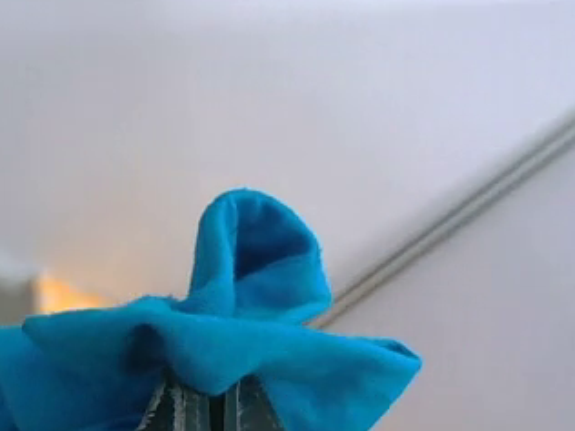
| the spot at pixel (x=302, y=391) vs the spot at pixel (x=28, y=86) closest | The spot at pixel (x=302, y=391) |
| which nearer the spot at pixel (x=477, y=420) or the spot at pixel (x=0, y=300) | The spot at pixel (x=0, y=300) |
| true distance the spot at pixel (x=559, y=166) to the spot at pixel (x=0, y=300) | 0.778 meters |
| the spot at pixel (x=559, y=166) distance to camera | 1.052 meters |
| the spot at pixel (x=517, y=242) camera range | 1.043 meters |
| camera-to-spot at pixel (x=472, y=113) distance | 0.968 meters |
